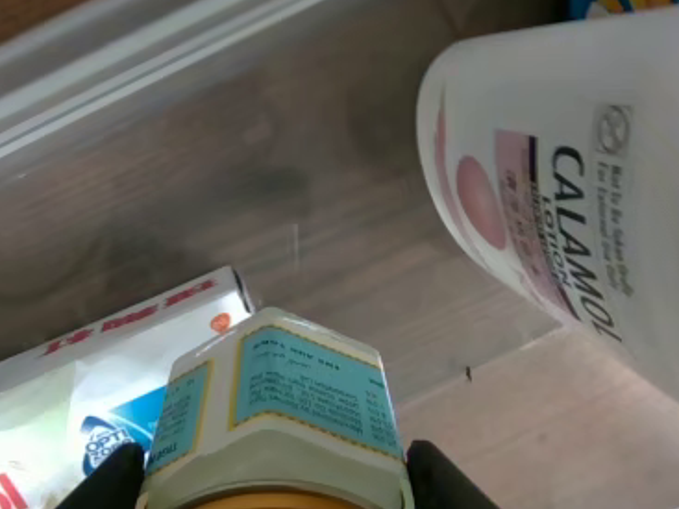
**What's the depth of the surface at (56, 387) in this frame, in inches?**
5.2

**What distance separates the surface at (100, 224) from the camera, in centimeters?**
15.4

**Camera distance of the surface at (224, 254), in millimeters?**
163

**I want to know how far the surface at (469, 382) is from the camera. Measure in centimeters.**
19.0

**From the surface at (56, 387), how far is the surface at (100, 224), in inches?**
1.8

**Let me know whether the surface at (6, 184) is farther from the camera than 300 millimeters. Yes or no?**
no

